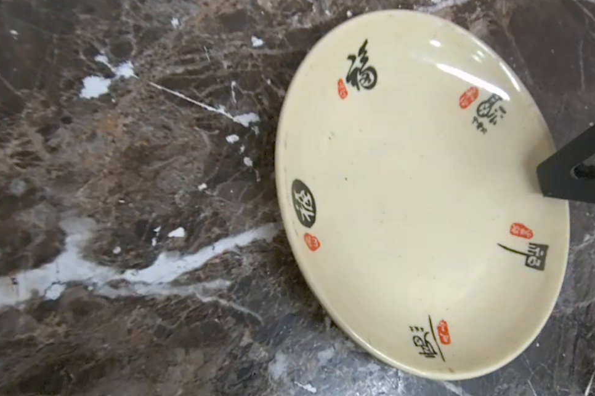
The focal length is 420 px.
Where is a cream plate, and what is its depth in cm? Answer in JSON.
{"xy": [425, 230], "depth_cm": 19.1}
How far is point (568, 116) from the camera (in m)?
0.249
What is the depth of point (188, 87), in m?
0.164
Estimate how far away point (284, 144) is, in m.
0.153
